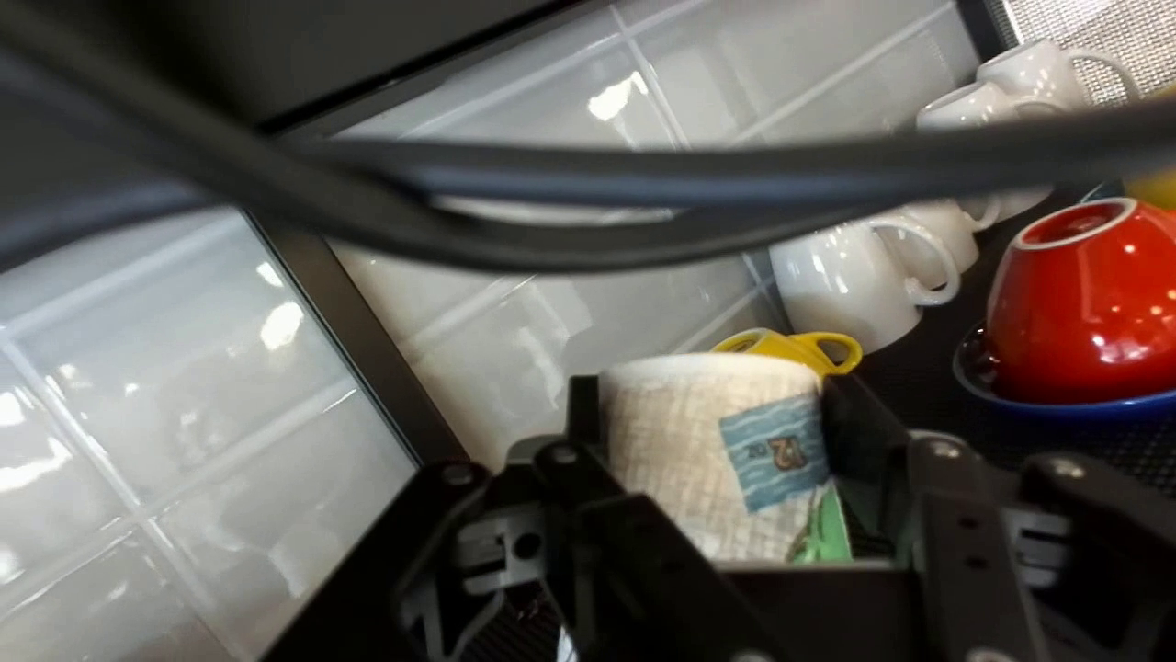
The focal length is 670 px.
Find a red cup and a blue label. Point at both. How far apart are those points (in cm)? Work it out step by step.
Red cup: at (1079, 334), depth ~ 26.6 cm
Blue label: at (774, 442), depth ~ 14.8 cm
Gap in the image plane ~ 15.4 cm
Depth gap = 26.6 - 14.8 = 11.8 cm
Distance = sqrt(gap in the image plane**2 + depth gap**2) = sqrt(15.4**2 + 11.8**2) = 19.4 cm
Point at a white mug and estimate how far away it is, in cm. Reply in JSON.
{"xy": [851, 295], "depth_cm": 44.5}
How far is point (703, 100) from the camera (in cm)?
50.6
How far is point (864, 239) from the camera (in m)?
0.443
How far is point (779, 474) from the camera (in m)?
0.146
